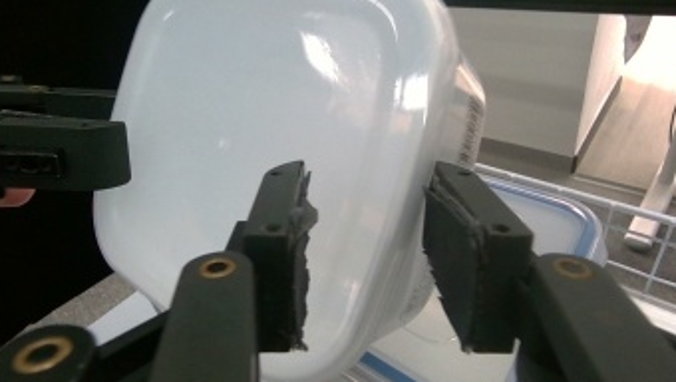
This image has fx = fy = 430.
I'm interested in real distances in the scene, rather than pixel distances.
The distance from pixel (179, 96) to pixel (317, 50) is 3 in.
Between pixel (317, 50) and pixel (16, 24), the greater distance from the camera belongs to pixel (16, 24).
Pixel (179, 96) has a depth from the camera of 7 in.
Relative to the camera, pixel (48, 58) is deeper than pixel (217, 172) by 32 in.
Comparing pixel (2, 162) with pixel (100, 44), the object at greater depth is pixel (100, 44).
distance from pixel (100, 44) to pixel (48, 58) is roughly 5 in
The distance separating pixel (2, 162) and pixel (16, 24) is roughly 41 in.
